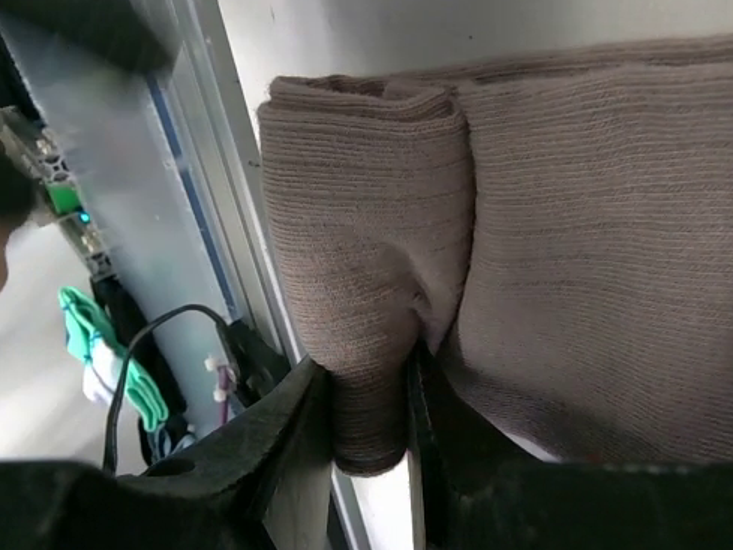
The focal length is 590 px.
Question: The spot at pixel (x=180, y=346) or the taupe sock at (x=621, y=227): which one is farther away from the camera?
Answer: The spot at pixel (x=180, y=346)

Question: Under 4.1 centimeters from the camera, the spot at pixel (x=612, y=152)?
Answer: No

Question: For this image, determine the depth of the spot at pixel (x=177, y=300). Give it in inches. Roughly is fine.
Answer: 17 inches

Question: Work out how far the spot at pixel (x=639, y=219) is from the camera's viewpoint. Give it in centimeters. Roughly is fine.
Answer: 8 centimeters

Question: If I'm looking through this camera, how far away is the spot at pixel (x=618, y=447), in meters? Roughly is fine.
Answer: 0.10 meters

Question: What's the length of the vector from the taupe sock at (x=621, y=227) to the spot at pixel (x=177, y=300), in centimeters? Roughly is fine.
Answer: 39 centimeters

